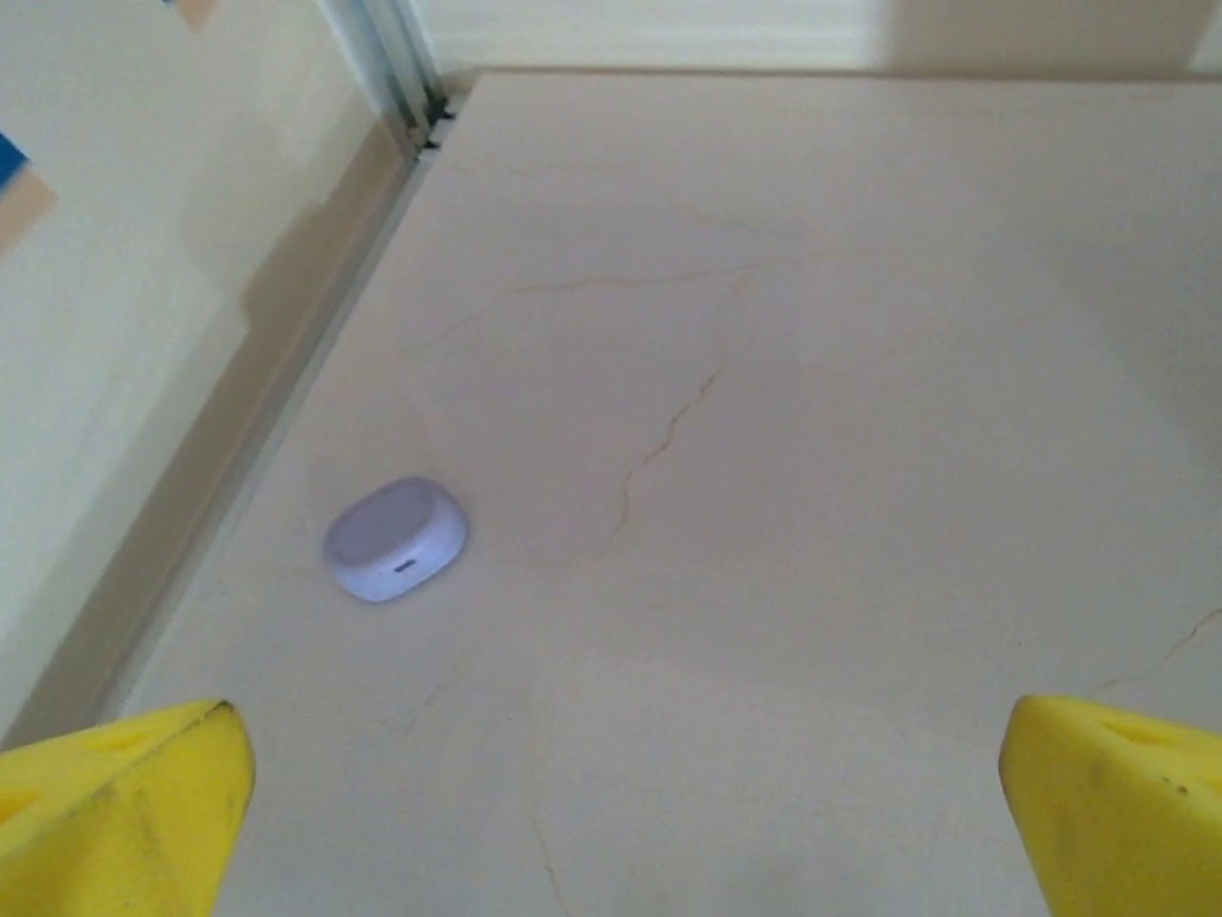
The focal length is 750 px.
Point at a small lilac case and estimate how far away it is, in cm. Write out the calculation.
Position in the image: (396, 539)
Edges: (335, 578), (454, 499)
Size in the image = √((454 − 335)² + (578 − 499)²) = 143 px
Actual size ≈ 5.8 cm
Depth = focal length × actual size ÷ size in the image = 750 × 5.8 ÷ 143 = 30.4 cm
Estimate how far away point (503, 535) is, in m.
0.33
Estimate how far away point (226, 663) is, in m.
0.32
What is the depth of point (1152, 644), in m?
0.26
